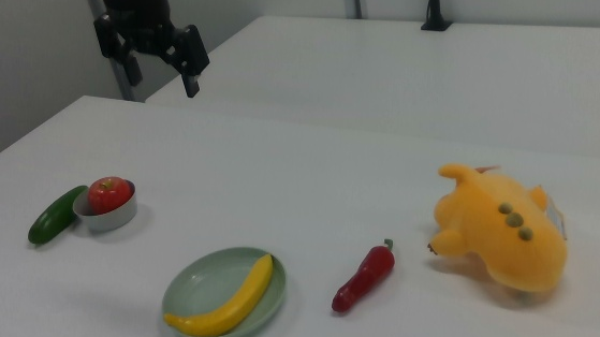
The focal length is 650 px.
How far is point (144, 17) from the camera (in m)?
0.795
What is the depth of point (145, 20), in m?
0.798
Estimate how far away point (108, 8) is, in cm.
79.5
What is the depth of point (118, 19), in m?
0.797
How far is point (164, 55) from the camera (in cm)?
84.0
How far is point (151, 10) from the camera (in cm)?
79.6
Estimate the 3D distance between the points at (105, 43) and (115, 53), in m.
0.020
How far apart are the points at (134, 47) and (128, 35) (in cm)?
1.8
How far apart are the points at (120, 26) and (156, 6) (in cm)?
5.1
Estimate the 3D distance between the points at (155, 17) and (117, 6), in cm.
4.5
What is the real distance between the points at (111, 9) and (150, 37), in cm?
6.1
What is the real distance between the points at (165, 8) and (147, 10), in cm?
3.0
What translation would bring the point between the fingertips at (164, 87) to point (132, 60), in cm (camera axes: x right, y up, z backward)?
-4.2, 3.6, 0.9
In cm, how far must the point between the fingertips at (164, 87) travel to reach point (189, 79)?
5.9
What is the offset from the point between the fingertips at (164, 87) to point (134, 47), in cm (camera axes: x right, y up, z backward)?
-2.6, 4.7, 5.0
